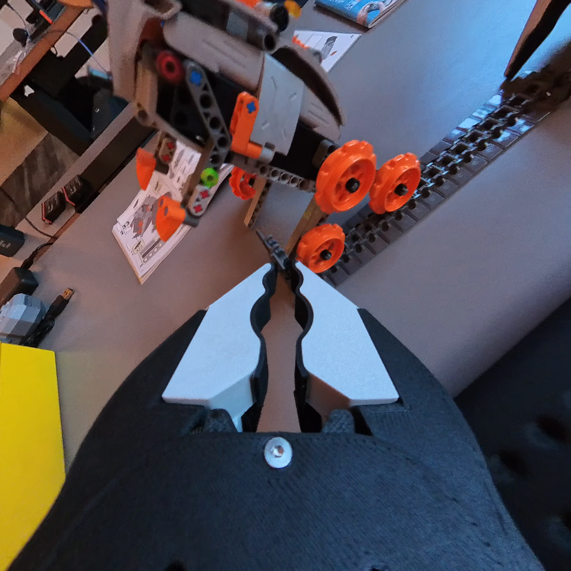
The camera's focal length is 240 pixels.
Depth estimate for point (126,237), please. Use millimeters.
314 millimeters.
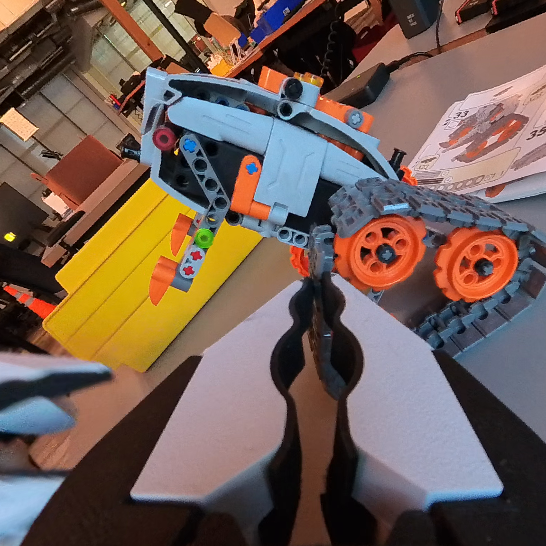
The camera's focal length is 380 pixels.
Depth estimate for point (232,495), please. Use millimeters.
63 millimeters.
